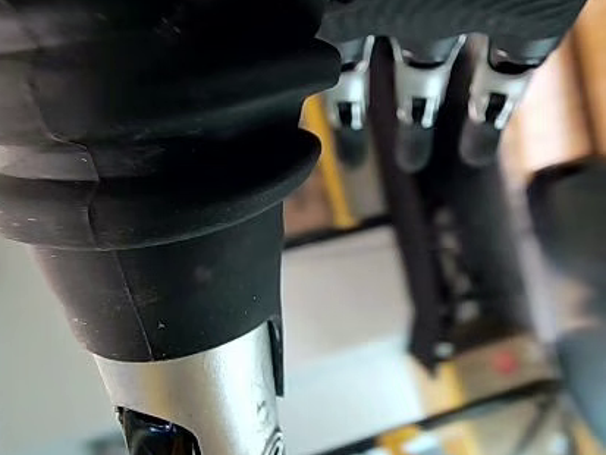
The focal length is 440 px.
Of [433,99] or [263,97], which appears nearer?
[263,97]

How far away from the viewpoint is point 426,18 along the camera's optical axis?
0.284 feet

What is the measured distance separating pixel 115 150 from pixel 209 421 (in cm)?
5.4

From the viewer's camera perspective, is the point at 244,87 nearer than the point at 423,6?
Yes

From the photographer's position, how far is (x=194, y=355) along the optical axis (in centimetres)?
7.9

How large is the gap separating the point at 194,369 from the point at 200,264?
22 mm

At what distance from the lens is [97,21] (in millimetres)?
50

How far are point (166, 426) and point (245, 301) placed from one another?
29 millimetres

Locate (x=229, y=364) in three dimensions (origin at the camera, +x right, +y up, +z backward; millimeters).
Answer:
(-13, -25, -83)

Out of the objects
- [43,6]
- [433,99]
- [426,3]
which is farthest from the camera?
[433,99]

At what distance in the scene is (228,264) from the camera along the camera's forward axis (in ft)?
0.240

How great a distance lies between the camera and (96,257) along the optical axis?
69 mm

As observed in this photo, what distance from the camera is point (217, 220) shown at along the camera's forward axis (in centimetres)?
6.4

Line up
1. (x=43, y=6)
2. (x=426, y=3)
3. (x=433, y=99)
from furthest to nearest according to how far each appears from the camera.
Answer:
(x=433, y=99) > (x=426, y=3) > (x=43, y=6)

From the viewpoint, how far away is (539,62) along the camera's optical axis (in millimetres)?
126

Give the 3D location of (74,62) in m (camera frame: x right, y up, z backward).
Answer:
(-0.024, 0.018, -0.051)

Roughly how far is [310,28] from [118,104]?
0.094ft

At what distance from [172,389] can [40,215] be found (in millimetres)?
38

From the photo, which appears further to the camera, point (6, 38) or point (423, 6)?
point (423, 6)

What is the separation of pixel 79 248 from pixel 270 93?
3.4 centimetres

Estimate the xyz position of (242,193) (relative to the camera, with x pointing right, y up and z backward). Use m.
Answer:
(-0.008, 0.005, -0.064)

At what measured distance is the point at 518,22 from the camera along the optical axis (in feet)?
0.310

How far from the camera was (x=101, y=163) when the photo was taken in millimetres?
60
